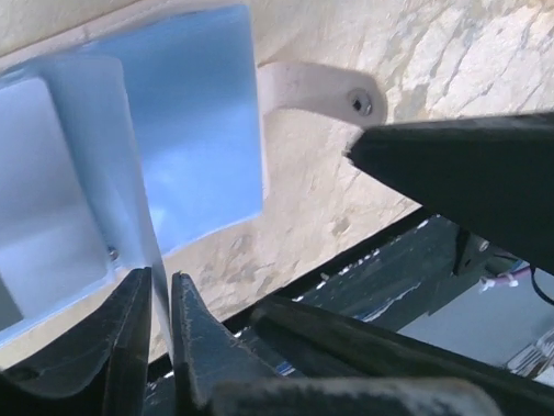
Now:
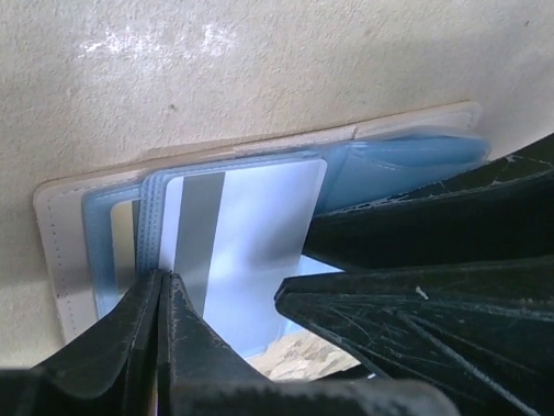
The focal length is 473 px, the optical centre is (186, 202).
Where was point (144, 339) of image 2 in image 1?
on the gripper
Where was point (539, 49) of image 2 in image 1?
out of view
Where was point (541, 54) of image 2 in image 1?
out of view
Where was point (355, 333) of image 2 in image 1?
moved
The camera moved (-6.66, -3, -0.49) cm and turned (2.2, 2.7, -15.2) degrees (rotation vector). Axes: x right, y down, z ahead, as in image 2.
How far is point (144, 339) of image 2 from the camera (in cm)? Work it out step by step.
In image 1: it moves with the camera, so can't triangulate
Depth ≈ 9.0 cm
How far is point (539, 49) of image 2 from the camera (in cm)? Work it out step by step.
In image 1: out of view, so can't triangulate
Depth ≈ 16.9 cm
